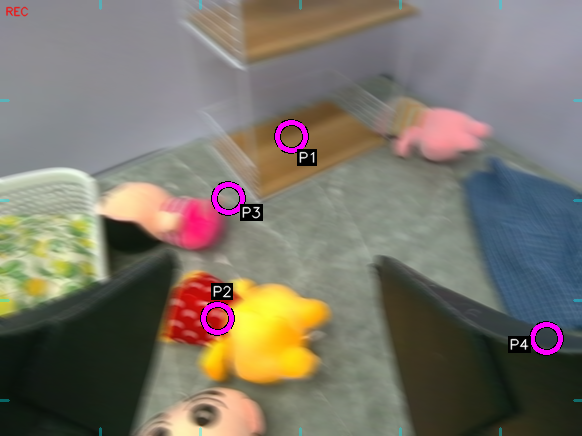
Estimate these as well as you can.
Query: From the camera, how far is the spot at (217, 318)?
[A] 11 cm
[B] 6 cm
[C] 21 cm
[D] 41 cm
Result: D
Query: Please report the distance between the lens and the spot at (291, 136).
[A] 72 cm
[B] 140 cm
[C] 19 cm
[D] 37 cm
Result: A
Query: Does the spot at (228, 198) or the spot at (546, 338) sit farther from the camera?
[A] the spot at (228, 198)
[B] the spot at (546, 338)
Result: A
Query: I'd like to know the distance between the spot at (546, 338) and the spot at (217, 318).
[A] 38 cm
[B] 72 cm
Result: A
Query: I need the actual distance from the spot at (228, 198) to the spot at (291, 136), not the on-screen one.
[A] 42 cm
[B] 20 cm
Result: B
